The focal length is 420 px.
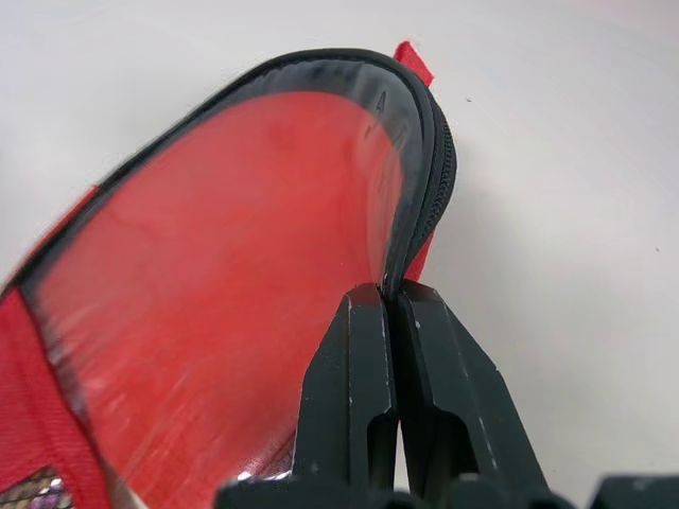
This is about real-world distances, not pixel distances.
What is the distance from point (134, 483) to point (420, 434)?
0.320ft

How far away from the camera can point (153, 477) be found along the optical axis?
0.120 metres

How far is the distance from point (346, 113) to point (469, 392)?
117mm

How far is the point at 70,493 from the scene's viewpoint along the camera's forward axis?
0.392 ft

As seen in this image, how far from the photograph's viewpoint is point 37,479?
122 mm

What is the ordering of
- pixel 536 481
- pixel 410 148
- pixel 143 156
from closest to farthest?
pixel 536 481
pixel 410 148
pixel 143 156

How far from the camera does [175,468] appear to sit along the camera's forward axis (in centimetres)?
12.0

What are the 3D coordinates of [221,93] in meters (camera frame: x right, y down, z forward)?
(-0.065, -0.092, 0.237)

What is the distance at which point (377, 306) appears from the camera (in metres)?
0.077

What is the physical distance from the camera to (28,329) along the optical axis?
0.502 ft

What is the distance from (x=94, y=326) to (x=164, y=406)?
4.7cm

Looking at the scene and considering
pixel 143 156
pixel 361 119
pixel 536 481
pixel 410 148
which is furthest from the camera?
pixel 143 156

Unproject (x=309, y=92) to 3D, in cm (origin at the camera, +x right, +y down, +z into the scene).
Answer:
(-1.0, -6.5, 16.7)

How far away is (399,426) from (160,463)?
8.6cm

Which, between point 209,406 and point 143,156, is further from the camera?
point 143,156

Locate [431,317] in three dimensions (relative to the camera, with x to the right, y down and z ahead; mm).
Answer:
(17, 11, 75)

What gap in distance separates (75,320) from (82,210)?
0.064 metres

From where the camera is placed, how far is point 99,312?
0.511 ft

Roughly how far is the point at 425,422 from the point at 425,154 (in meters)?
0.061

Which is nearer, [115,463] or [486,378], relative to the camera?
[486,378]

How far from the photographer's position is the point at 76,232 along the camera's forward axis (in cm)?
17.9

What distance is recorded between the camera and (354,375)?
0.065m

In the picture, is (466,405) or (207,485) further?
(207,485)
